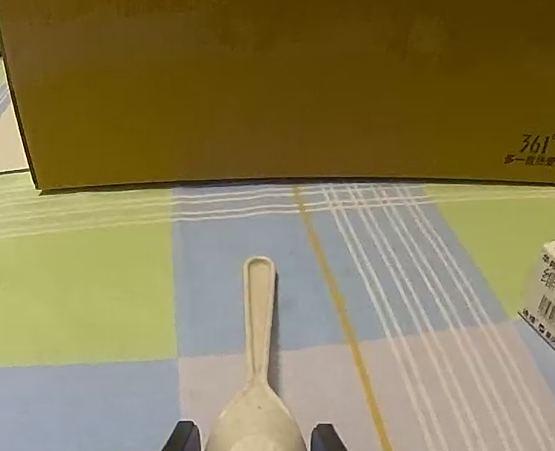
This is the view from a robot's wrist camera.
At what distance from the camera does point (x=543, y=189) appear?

The camera is 13.0in from point (x=543, y=189).

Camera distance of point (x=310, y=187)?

It's about 12.6in away.

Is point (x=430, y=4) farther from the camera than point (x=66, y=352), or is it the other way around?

That's point (x=430, y=4).

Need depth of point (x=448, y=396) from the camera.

About 7.8in.

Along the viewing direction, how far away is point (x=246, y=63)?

Point (x=246, y=63) sits about 10.8in away.

